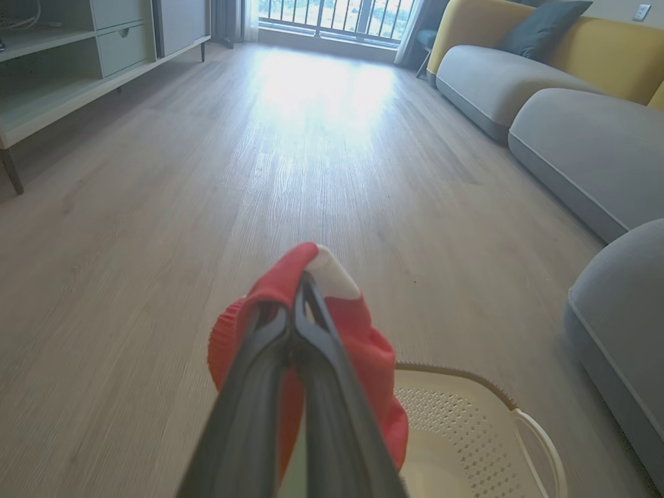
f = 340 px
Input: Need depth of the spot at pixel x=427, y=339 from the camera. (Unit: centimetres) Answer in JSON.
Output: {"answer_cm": 74.4}
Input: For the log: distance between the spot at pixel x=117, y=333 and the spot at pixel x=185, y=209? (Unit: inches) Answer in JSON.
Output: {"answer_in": 16.9}
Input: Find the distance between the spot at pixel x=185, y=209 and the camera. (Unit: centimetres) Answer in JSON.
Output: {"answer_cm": 93.9}
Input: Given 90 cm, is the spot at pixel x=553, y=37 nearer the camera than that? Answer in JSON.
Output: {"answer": false}
